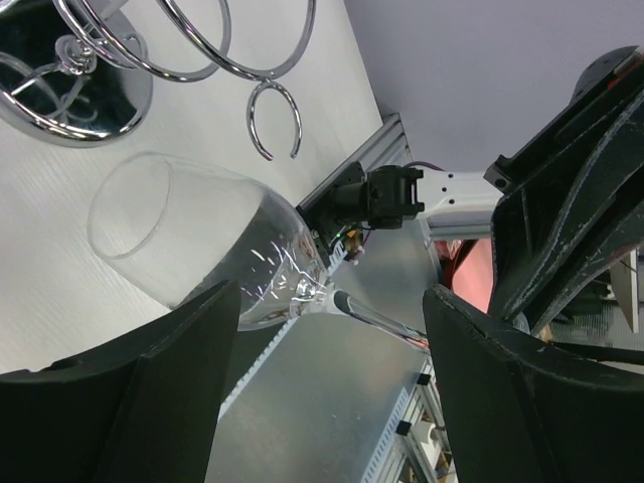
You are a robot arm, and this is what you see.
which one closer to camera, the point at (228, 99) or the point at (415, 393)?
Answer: When the point at (228, 99) and the point at (415, 393) are compared by distance to the camera, the closer is the point at (228, 99).
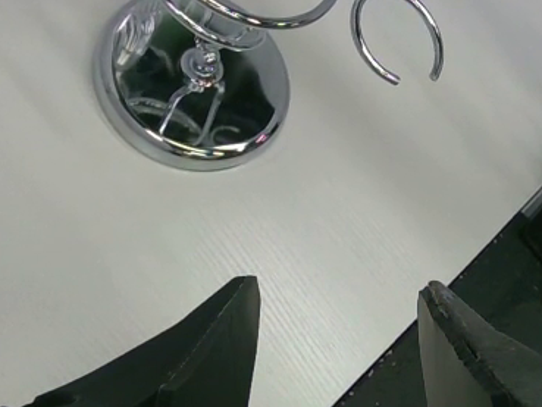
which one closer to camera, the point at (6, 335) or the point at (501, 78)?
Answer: When the point at (6, 335) and the point at (501, 78) are compared by distance to the camera, the closer is the point at (6, 335).
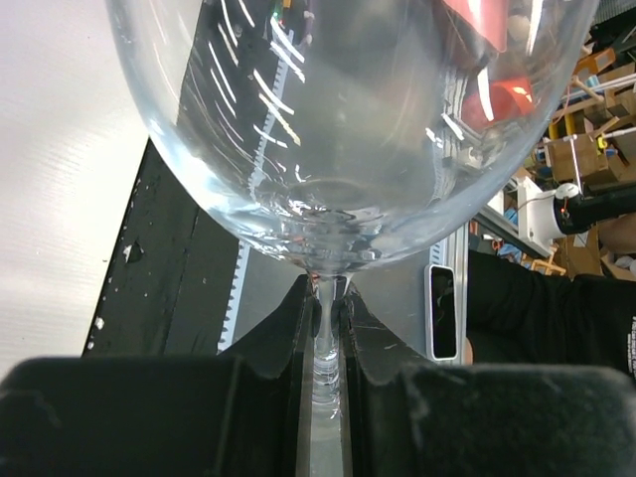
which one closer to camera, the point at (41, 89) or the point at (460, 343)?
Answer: When the point at (41, 89) and the point at (460, 343) are compared by distance to the camera, the closer is the point at (41, 89).
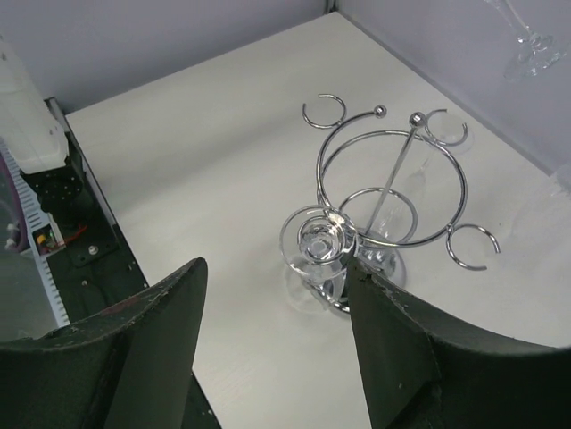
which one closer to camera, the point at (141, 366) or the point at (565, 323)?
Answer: When the point at (141, 366) and the point at (565, 323) are compared by distance to the camera, the closer is the point at (141, 366).
